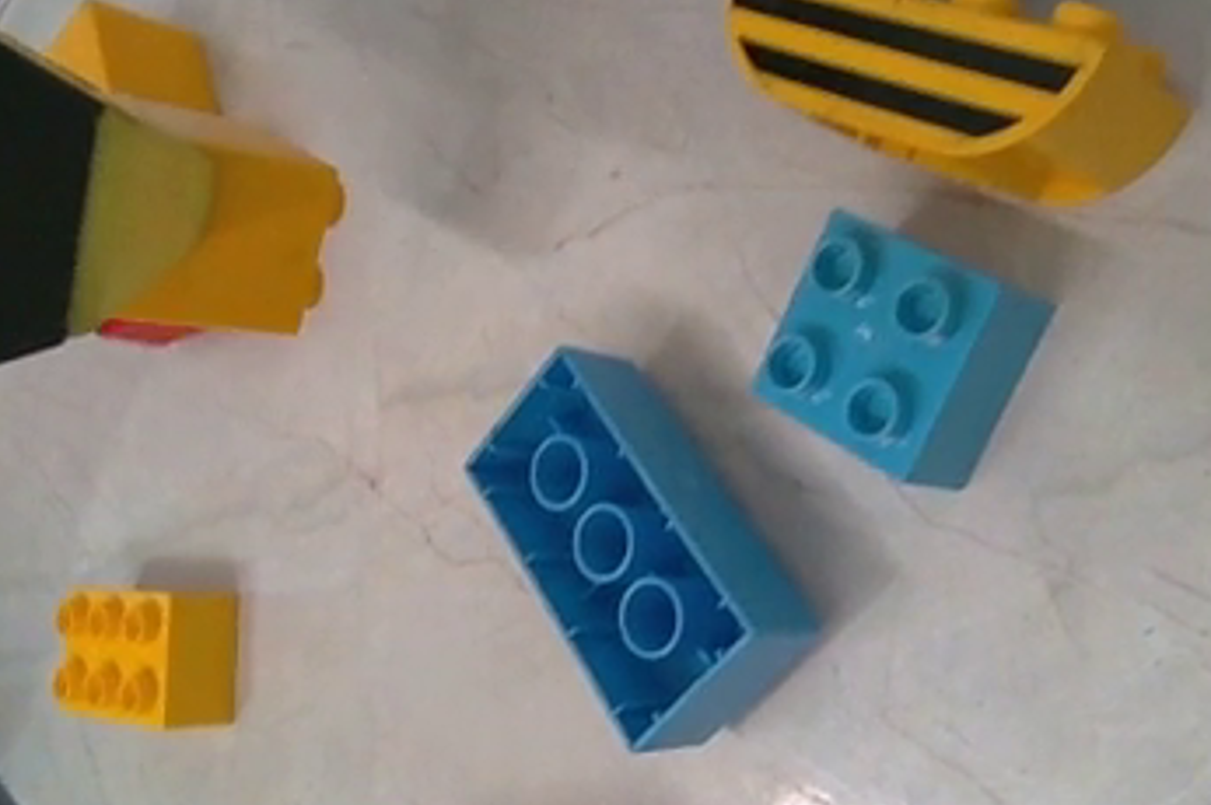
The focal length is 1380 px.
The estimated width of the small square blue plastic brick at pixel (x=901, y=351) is 0.04 m.
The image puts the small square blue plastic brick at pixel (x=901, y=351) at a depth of 0.20 m.
